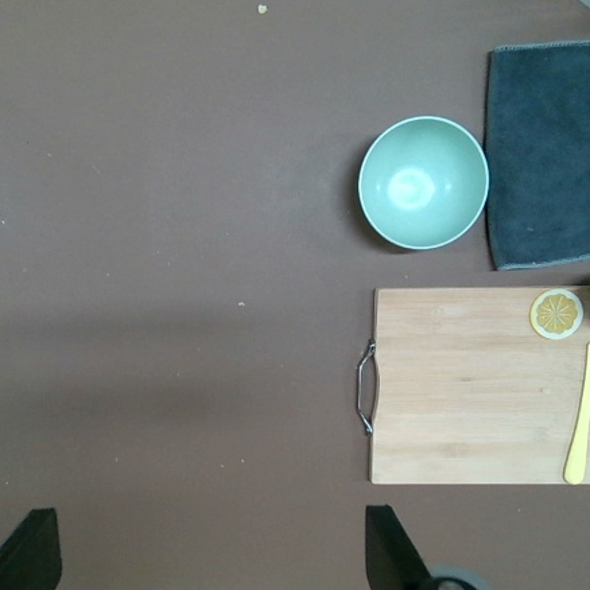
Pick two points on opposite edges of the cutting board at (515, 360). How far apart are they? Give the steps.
Physical span ≈ 23.8 cm
Endpoints: (515, 287), (515, 484)
Span in pixels = 484 - 287 = 197 px
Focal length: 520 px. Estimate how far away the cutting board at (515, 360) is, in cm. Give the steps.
Depth = focal length * physical span / span in pixels = 520 * 23.8 / 197 = 62.8 cm
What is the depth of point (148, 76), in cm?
57.1
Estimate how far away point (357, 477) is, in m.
0.64
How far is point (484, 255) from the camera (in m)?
0.59
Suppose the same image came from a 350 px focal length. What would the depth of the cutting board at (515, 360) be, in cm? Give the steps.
Depth = focal length * physical span / span in pixels = 350 * 23.8 / 197 = 42.3 cm
